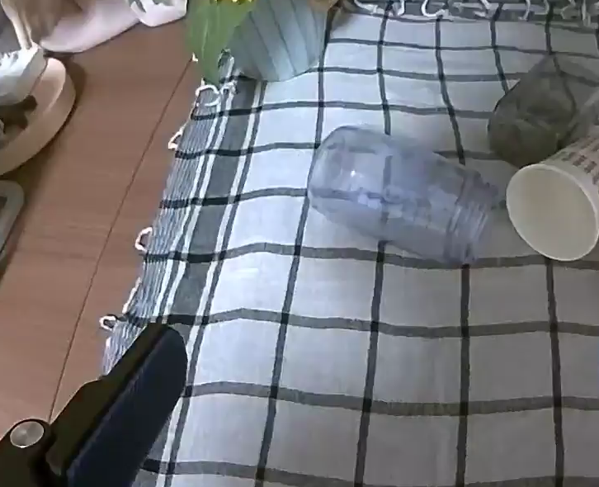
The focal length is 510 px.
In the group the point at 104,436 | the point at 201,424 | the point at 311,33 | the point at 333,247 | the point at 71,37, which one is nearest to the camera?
the point at 104,436

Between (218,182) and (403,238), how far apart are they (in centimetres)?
16.8

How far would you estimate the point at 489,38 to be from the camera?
19.12 inches

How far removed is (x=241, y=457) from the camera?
30.3 centimetres

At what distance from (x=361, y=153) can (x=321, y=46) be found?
181 millimetres

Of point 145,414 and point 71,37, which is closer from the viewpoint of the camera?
point 145,414

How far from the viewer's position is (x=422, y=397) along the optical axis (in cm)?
30.4

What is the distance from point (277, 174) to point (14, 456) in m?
0.37

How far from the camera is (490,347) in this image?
31.2 centimetres

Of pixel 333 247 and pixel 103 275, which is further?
pixel 103 275

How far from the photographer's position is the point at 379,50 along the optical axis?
0.50 m

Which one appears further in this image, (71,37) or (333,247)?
(71,37)

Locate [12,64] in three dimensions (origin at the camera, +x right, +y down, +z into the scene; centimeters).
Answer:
(-36.1, -20.0, 52.3)

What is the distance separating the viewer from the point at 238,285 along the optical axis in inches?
14.66

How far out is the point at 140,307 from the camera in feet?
1.24

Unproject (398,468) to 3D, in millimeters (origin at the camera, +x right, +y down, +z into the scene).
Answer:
(54, 137, 282)

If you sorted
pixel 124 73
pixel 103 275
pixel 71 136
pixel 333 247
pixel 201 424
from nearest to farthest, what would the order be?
pixel 201 424, pixel 333 247, pixel 103 275, pixel 71 136, pixel 124 73

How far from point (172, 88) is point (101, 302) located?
25.7cm

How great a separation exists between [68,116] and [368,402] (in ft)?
1.51

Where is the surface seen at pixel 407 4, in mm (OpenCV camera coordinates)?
(117, -273, 526)

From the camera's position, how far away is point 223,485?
11.57 inches

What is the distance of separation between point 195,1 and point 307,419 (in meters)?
0.32

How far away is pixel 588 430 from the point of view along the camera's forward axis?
26.6 centimetres
